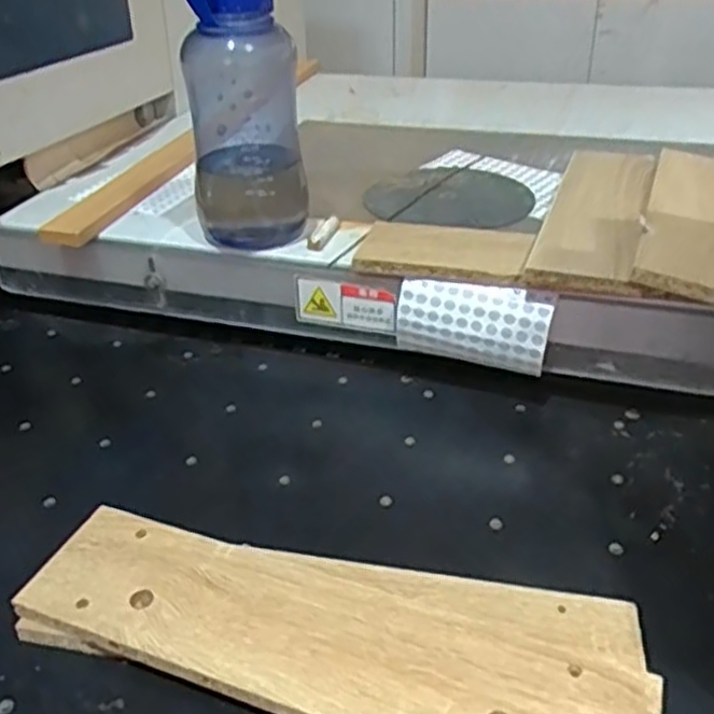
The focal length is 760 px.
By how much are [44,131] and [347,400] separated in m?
0.545

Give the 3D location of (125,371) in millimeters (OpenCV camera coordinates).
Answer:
(-236, 14, 768)

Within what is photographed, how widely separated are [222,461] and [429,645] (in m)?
0.259

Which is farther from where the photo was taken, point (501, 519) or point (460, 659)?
point (501, 519)

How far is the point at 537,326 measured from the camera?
0.635 metres

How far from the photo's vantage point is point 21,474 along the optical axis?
0.633m

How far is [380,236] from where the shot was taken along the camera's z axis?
2.374ft

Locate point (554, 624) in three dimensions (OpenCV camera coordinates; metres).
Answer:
(0.120, 0.163, 0.475)

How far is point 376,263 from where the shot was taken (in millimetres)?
674

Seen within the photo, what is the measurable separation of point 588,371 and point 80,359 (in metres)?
0.510

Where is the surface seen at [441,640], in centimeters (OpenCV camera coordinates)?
(4.9, 16.4, 45.1)

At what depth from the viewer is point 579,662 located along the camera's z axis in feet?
1.445

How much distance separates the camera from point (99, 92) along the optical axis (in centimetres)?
101.3

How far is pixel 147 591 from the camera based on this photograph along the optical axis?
0.483 meters

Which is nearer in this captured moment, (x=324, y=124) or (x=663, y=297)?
(x=663, y=297)

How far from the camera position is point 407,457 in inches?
24.91

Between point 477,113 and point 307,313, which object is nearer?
point 307,313

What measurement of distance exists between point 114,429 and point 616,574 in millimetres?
433

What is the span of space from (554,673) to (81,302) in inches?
25.01

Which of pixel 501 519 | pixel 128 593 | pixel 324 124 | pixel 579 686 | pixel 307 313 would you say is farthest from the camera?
pixel 324 124

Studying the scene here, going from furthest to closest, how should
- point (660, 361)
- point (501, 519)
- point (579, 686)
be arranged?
point (660, 361), point (501, 519), point (579, 686)

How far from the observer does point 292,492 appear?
0.606 metres

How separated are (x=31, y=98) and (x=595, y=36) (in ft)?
6.365
